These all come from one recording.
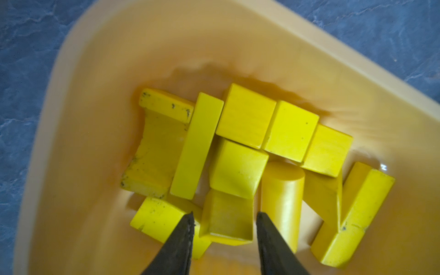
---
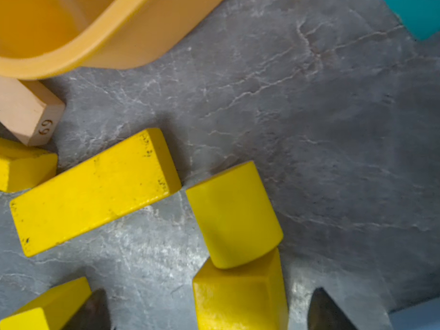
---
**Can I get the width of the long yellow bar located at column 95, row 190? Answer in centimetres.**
2.9

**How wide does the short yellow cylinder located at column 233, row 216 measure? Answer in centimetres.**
2.8

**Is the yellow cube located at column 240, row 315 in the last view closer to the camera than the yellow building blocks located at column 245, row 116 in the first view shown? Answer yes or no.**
No

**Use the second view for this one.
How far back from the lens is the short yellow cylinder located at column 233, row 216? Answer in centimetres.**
11.8

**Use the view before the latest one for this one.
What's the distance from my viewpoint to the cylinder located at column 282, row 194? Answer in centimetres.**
10.4

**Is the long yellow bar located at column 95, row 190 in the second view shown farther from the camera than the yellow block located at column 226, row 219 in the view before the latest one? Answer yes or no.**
Yes

